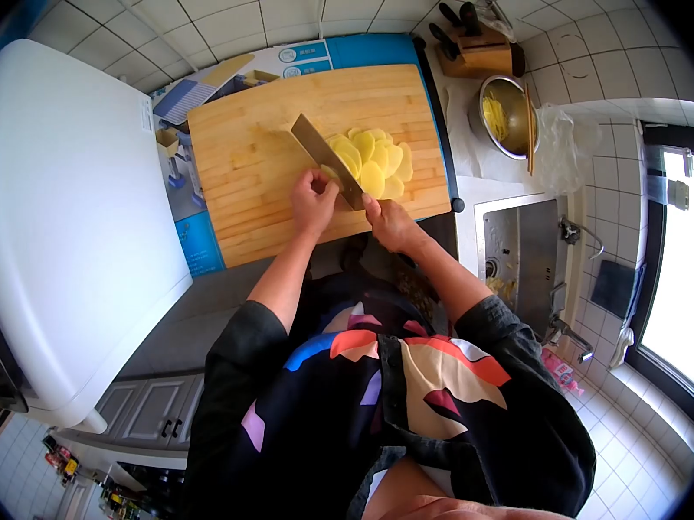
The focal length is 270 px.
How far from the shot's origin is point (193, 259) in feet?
1.515

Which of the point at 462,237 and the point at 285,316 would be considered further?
the point at 462,237

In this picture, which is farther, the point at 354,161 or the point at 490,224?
the point at 490,224

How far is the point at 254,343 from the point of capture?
0.995 ft

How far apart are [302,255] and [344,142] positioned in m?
0.212

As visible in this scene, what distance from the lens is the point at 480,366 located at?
0.868ft

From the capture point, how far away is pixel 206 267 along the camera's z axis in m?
0.475

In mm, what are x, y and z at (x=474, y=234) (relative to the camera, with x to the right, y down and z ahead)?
(314, -64, 602)

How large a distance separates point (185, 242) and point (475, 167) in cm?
65.3

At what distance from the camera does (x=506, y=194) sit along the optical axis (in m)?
0.588

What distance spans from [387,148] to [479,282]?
27.2 centimetres

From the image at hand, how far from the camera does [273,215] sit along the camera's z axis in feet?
1.487

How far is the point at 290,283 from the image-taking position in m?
0.366

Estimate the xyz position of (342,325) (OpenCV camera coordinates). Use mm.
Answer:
(-7, 101, 403)

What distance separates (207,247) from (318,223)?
24.2 cm

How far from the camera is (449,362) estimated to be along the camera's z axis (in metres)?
0.261

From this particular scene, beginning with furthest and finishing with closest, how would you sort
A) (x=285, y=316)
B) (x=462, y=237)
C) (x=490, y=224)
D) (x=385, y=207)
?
(x=490, y=224)
(x=462, y=237)
(x=385, y=207)
(x=285, y=316)

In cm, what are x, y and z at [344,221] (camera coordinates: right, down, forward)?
(-0.4, -6.8, 47.2)

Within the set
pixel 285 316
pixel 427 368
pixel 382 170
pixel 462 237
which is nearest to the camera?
pixel 427 368

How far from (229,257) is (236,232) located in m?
0.050

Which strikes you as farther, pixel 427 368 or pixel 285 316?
pixel 285 316

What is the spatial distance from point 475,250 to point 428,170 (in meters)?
0.259

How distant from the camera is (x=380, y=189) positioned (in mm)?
462
